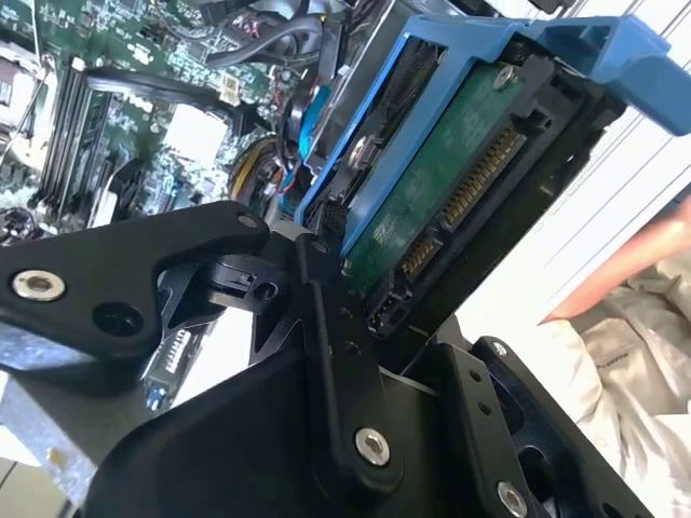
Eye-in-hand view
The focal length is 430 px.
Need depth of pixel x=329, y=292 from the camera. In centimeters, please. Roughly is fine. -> 9 cm
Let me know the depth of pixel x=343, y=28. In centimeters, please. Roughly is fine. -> 17 cm
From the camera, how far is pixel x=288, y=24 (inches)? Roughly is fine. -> 7 in
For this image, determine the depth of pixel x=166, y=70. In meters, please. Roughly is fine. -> 0.35 m
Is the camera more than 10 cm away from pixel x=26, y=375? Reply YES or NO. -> NO
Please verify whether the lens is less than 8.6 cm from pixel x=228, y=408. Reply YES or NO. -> YES
